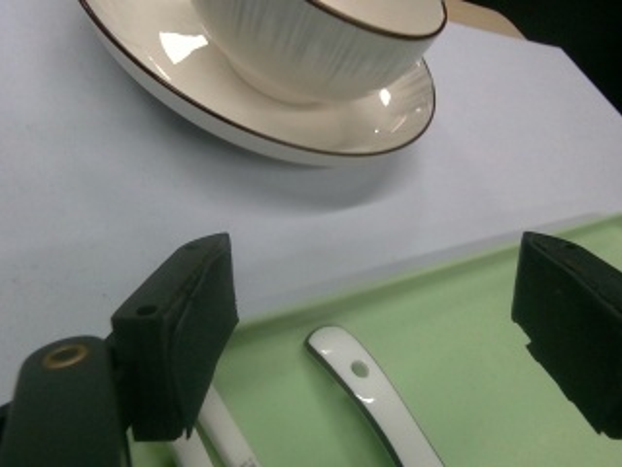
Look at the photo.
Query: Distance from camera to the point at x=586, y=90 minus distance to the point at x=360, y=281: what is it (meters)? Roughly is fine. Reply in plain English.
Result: by 0.29 metres
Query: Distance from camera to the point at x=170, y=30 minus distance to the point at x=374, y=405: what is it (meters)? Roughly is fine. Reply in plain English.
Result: by 0.07 metres
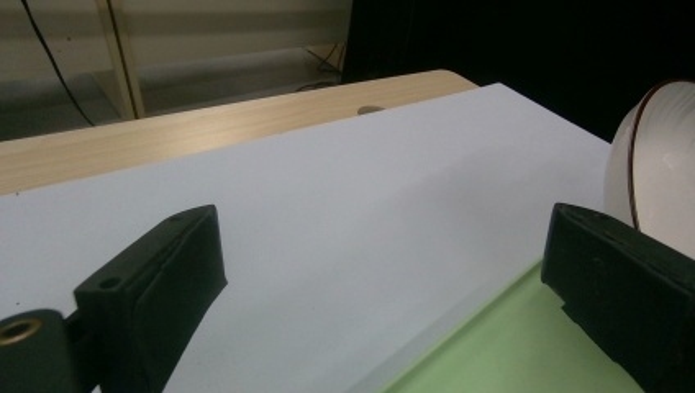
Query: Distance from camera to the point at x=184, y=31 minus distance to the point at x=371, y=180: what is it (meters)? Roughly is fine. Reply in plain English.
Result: by 1.00 metres
